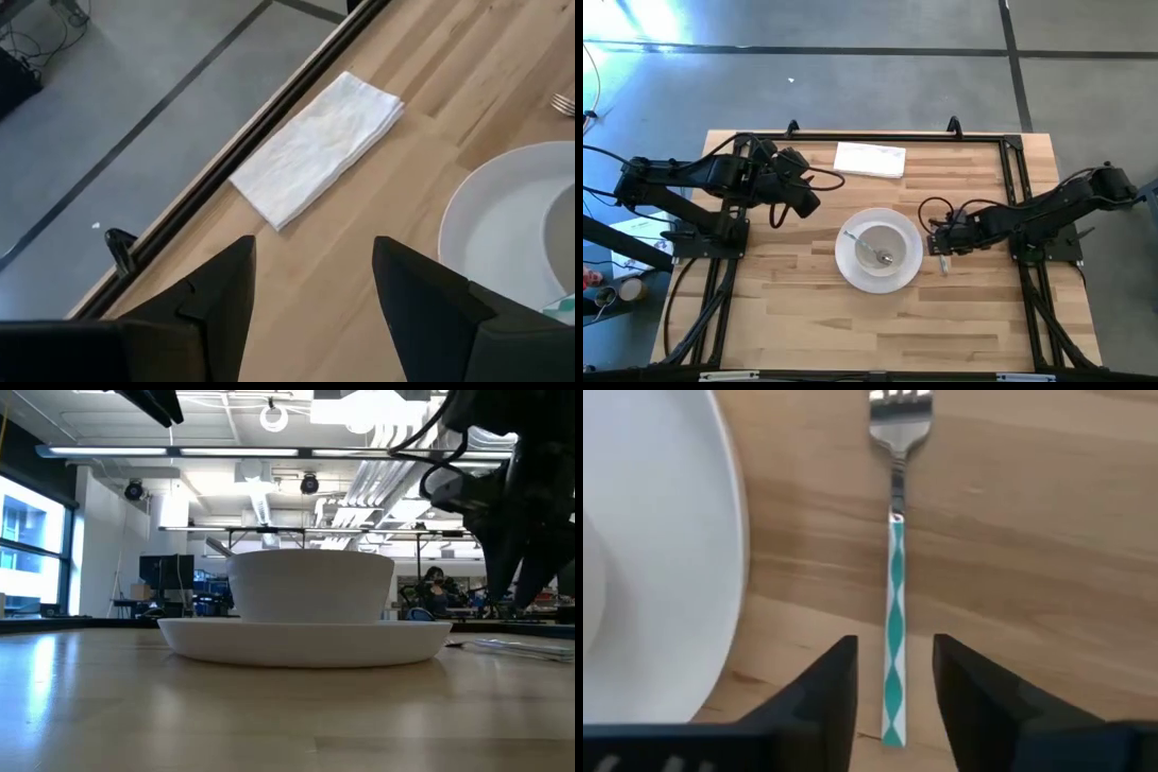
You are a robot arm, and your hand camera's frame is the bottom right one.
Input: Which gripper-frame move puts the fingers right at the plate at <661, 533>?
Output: Left: 11.4 cm, up: 1.9 cm, forward: 8.3 cm
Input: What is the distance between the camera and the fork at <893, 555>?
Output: 15.2 cm
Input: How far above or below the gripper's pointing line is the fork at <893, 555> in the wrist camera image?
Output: Up: 1.6 cm
